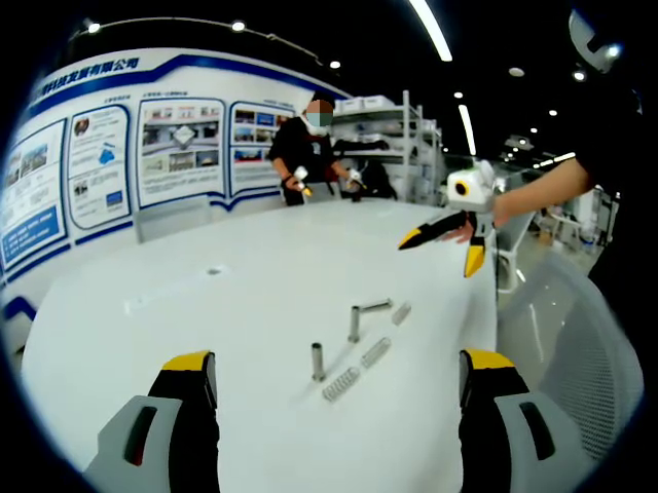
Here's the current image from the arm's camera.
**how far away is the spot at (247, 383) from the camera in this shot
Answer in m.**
Approx. 0.213 metres

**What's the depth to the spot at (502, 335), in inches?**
Approx. 11.0 inches

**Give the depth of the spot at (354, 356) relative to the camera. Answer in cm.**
Approx. 26.8 centimetres

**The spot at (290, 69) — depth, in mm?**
Approx. 2126 millimetres

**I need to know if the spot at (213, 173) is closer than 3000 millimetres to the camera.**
Yes

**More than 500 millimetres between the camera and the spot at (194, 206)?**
Yes

